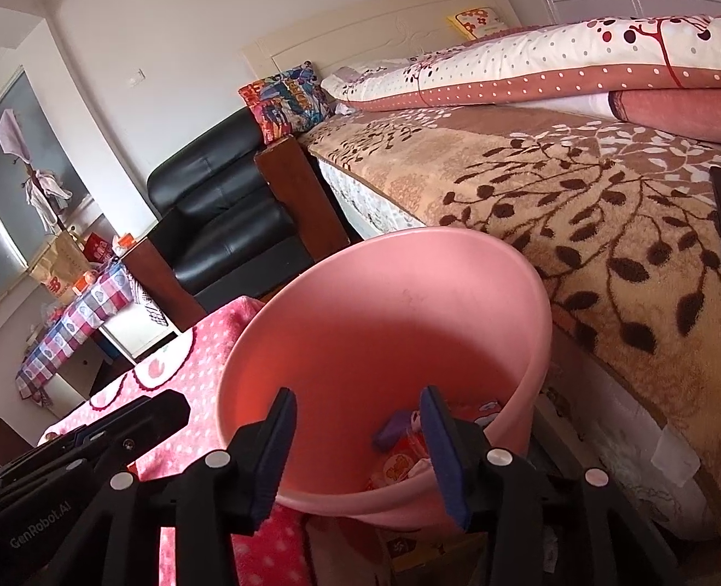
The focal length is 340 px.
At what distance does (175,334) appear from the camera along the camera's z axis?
5.148 feet

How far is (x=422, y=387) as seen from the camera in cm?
36.3

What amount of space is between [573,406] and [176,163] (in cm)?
197.2

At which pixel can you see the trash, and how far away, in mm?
[407, 446], 326 mm

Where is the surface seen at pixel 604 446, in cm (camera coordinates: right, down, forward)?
(22.1, 13.4, 22.1)

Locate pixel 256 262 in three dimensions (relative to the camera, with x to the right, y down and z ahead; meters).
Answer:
(-0.435, -0.129, 1.370)

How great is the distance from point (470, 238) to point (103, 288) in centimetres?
162.1

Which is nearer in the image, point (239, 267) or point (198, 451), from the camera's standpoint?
point (198, 451)

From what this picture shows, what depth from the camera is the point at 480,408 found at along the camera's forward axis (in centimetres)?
33.8

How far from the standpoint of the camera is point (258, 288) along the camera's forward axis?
4.703 feet

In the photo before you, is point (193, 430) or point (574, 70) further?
point (574, 70)

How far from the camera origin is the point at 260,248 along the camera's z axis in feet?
4.385

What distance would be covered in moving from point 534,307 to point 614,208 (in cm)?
13.8

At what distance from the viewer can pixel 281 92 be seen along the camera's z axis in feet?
4.797

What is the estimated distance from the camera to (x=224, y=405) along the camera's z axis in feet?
0.678

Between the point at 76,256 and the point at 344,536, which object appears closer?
the point at 344,536

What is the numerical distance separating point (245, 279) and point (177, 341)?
1.064 m

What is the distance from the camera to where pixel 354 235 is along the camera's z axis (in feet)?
4.827
